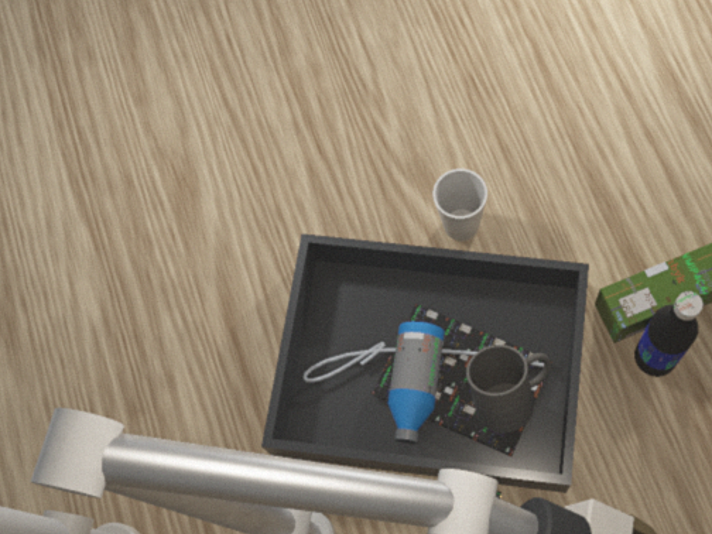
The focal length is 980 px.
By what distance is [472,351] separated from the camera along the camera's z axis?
1345 millimetres

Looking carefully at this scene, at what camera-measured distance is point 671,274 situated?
129.4cm

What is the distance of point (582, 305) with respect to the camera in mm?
1288

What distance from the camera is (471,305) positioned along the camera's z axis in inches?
54.43

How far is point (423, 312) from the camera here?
1373mm

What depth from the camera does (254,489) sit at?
2.653 ft

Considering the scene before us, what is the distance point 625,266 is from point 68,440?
34.26 inches

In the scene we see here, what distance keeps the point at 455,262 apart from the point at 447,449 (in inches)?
10.14

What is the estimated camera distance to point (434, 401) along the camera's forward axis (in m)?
1.284

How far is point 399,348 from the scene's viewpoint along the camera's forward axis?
4.274ft

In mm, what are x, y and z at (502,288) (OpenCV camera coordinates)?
(209, 31, 1386)

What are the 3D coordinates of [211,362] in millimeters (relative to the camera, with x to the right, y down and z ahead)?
(-204, 135, 1403)

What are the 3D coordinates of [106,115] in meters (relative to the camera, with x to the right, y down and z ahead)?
(-0.388, -0.237, 1.566)

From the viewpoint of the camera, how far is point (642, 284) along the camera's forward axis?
4.246ft
